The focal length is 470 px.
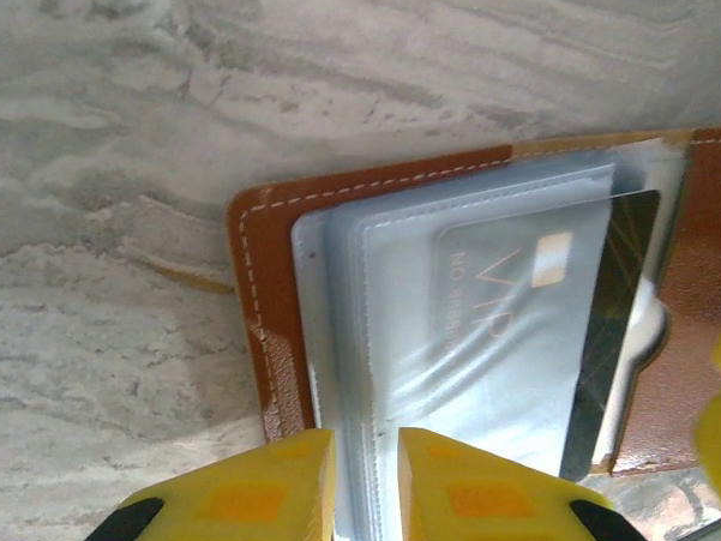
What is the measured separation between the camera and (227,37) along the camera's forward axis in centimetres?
7.1

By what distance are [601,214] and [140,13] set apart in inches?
3.39

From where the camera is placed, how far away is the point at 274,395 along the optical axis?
0.304 feet

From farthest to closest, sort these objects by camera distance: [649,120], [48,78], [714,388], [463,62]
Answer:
[714,388], [649,120], [463,62], [48,78]

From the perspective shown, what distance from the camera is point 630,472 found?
146mm

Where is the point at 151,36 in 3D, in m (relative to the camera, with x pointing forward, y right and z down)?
(0.068, -0.030, -0.034)

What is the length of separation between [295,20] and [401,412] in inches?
2.88

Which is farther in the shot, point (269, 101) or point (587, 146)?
point (587, 146)

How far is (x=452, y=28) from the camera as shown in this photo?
0.083m

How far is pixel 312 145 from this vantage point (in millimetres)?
82

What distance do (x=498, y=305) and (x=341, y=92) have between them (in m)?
0.049

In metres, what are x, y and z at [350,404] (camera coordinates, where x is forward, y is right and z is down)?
(0.094, -0.002, 0.027)

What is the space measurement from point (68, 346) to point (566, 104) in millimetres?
107

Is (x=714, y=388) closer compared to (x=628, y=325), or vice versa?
(x=628, y=325)

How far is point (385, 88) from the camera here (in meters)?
0.083

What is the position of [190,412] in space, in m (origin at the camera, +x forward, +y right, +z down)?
(0.095, -0.035, 0.029)

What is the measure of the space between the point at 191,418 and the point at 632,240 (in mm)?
99

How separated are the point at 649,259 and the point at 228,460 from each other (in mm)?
98

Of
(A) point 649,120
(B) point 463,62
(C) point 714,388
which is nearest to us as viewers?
(B) point 463,62

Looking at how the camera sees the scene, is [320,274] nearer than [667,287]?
Yes

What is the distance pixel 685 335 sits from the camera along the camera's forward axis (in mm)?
123

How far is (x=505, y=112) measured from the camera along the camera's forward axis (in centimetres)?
9.4

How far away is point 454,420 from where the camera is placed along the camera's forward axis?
101 mm
